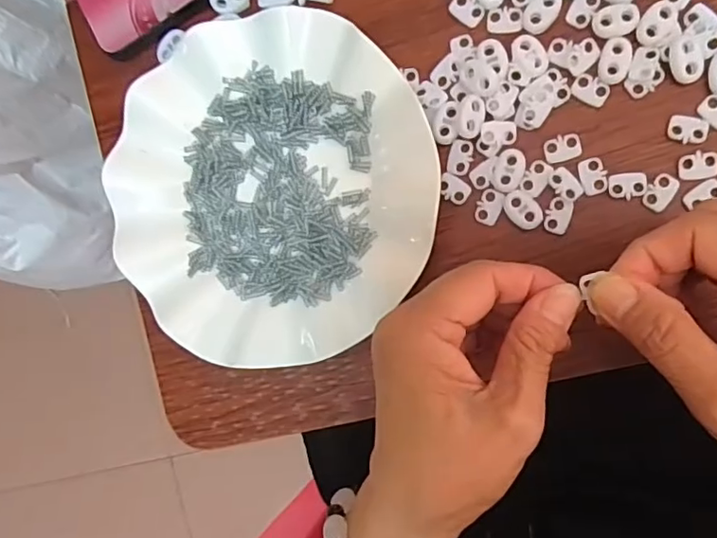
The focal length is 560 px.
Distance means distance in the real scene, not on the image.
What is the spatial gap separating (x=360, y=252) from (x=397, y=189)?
0.130 ft

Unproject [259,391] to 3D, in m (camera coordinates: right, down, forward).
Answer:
(-0.058, 0.074, 0.338)

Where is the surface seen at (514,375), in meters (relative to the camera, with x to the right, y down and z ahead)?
(0.060, 0.041, 0.207)

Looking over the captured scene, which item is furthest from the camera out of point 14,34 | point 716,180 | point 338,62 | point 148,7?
point 14,34

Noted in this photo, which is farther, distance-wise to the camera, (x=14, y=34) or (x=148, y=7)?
(x=14, y=34)

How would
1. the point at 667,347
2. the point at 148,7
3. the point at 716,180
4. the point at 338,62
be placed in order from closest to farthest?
the point at 667,347
the point at 716,180
the point at 338,62
the point at 148,7

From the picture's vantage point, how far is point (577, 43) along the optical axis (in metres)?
0.284

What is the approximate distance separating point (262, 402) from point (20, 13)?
0.472m

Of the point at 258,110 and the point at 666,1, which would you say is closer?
the point at 666,1

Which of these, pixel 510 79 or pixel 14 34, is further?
pixel 14 34

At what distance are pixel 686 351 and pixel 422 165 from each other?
15.7 cm

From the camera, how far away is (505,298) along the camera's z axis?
0.730 ft

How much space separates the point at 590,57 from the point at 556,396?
0.640 ft

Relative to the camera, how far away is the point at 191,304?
0.330 meters

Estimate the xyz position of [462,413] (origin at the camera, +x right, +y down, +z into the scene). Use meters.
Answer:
(0.038, 0.053, 0.200)

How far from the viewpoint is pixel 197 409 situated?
34.6cm

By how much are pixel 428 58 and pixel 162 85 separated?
15.0 cm

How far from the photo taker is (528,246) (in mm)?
291

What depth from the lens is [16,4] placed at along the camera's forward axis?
22.62 inches

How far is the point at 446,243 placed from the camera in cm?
30.4

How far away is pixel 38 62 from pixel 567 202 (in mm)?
543

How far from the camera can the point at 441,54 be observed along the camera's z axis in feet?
1.004

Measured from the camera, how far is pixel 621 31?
0.276 m
